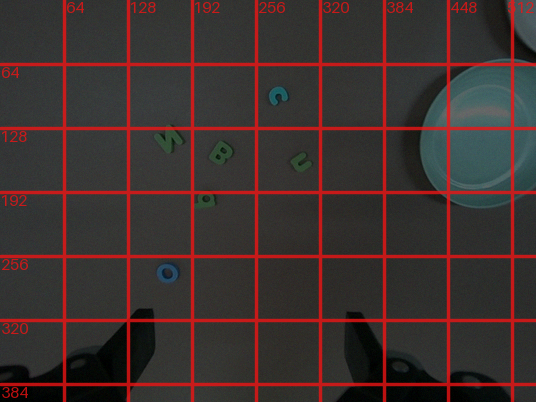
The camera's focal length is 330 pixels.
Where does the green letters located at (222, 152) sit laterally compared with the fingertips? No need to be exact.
Roughly 59 millimeters left for the green letters located at (222, 152).
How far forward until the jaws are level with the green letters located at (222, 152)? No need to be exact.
It's 306 millimeters.
